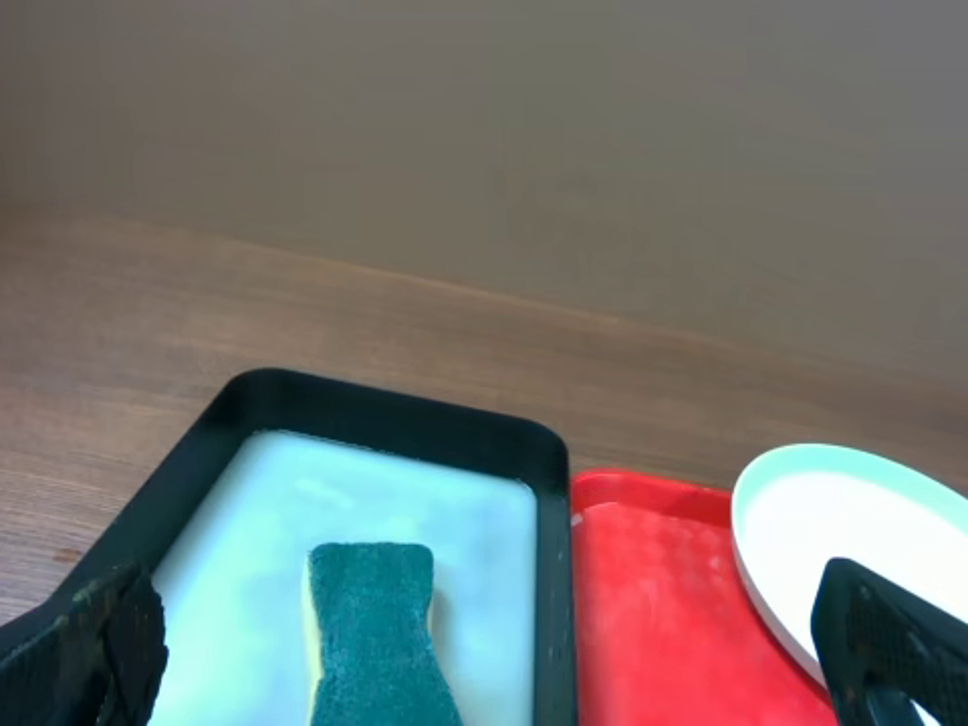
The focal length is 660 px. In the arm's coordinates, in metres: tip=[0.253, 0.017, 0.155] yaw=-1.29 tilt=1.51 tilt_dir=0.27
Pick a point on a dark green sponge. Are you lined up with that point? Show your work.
Dark green sponge: pixel (382, 686)
Where the gripper would land if lowered straight down: below the picture
Gap right in the picture ≈ -0.011 m
Gap up in the picture ≈ 0.078 m
Picture right, in the arm's axes = (cos(yaw), sin(yaw)) = (cos(-1.29), sin(-1.29)) = (0.277, -0.961)
Picture up, in the arm's axes = (-sin(yaw), cos(yaw)) = (0.961, 0.277)
Move = gap right * picture right + gap up * picture up = -0.011 * (0.277, -0.961) + 0.078 * (0.961, 0.277) = (0.072, 0.032) m
Target = tip + move = (0.253, 0.017) + (0.072, 0.032) = (0.325, 0.049) m
Length of the move = sqrt(0.072^2 + 0.032^2) = 0.079 m
Lined up (within 0.02 m)? 0.079 >= 0.02, so no
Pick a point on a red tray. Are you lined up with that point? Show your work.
Red tray: pixel (682, 662)
Where the gripper would land if lowered straight down: below the picture
Gap right in the picture ≈ 0.123 m
Gap up in the picture ≈ 0.127 m
Picture right, in the arm's axes = (cos(yaw), sin(yaw)) = (cos(-1.29), sin(-1.29)) = (0.277, -0.961)
Picture up, in the arm's axes = (-sin(yaw), cos(yaw)) = (0.961, 0.277)
Move = gap right * picture right + gap up * picture up = 0.123 * (0.277, -0.961) + 0.127 * (0.961, 0.277) = (0.156, -0.083) m
Target = tip + move = (0.253, 0.017) + (0.156, -0.083) = (0.409, -0.066) m
Length of the move = sqrt(0.156^2 + (-0.083)^2) = 0.177 m
Lined up (within 0.02 m)? 0.177 >= 0.02, so no
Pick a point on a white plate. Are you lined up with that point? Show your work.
White plate: pixel (831, 503)
Where the gripper would land if lowered straight down: below the picture
Gap right in the picture ≈ 0.240 m
Gap up in the picture ≈ 0.238 m
Picture right, in the arm's axes = (cos(yaw), sin(yaw)) = (cos(-1.29), sin(-1.29)) = (0.277, -0.961)
Picture up, in the arm's axes = (-sin(yaw), cos(yaw)) = (0.961, 0.277)
Move = gap right * picture right + gap up * picture up = 0.240 * (0.277, -0.961) + 0.238 * (0.961, 0.277) = (0.295, -0.165) m
Target = tip + move = (0.253, 0.017) + (0.295, -0.165) = (0.548, -0.148) m
Length of the move = sqrt(0.295^2 + (-0.165)^2) = 0.338 m
Lined up (within 0.02 m)? 0.338 >= 0.02, so no
